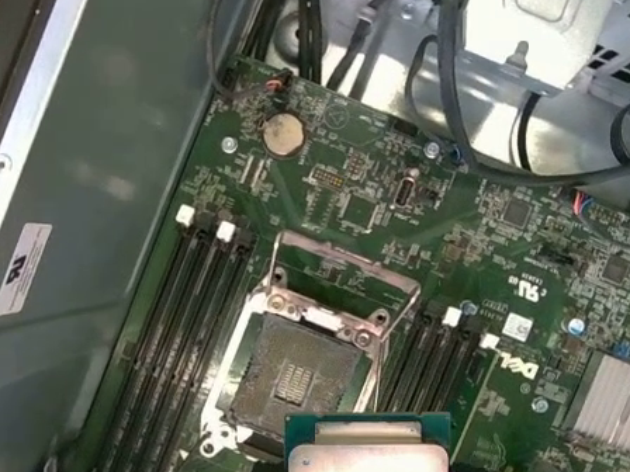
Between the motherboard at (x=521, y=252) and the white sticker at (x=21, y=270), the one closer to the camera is the white sticker.
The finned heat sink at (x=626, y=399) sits 26.2 cm from the camera.
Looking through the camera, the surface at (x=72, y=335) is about 23.0 cm away.
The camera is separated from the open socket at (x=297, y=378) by 27.7 cm.
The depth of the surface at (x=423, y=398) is 27.3 cm.
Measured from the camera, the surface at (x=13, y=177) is 13.4 cm away.
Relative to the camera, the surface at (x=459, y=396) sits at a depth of 27.0 cm.
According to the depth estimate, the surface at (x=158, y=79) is 21.4 cm from the camera.
